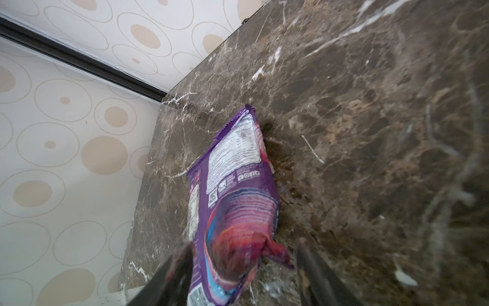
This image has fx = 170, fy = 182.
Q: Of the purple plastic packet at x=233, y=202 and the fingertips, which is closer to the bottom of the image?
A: the fingertips
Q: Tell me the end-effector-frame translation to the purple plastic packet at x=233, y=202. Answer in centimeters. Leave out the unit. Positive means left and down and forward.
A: (0.6, -0.9, 2.5)
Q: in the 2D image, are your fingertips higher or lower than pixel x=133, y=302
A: higher
